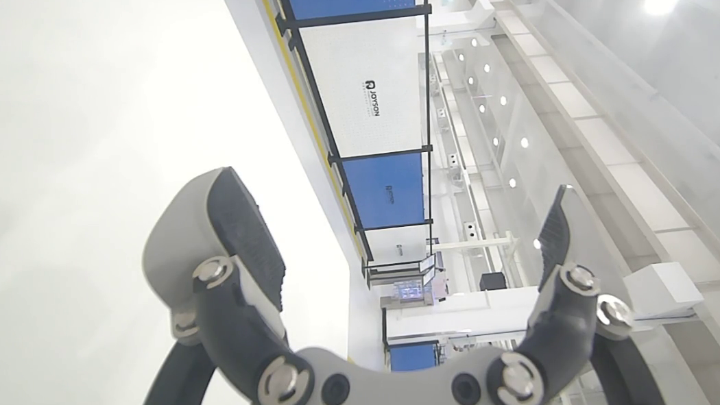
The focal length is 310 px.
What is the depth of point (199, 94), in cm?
32.9
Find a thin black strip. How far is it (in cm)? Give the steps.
Pixel: (416, 10)
Edges: (286, 25), (431, 8)
Size in pixels = sqrt((431 - 286)^2 + (25 - 8)^2) = 146 px
Real size ≈ 99.0 cm
Depth = focal length * real size / size in pixels = 310 * 99.0 / 146 = 210.2 cm
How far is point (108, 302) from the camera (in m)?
0.211
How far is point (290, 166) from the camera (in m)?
0.571
